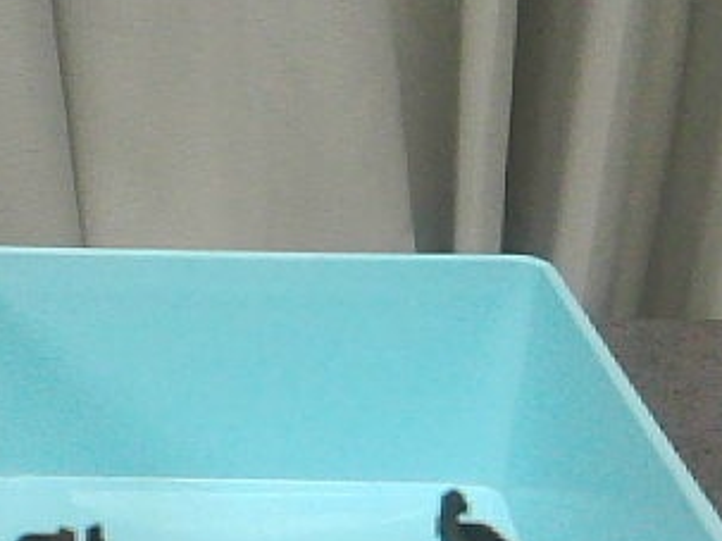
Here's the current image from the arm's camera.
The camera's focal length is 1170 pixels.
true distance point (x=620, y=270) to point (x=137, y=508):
360 millimetres
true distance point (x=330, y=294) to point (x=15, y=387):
131 millimetres
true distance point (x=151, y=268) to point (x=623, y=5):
312 millimetres
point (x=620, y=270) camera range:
706 millimetres
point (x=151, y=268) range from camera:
441 millimetres
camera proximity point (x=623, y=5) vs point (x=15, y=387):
Point (x=15, y=387)
